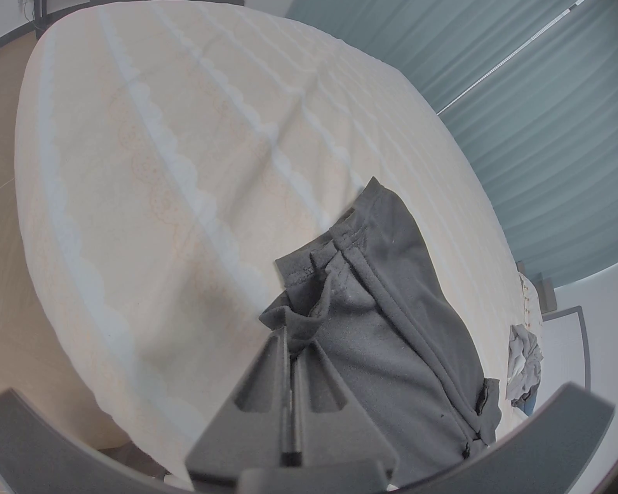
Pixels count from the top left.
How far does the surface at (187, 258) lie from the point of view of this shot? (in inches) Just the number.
3.7
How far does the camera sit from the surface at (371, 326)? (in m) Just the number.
0.149
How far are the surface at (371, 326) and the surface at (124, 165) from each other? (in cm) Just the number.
20.1
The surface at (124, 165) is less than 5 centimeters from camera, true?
no
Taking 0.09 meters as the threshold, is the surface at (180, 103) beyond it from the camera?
yes
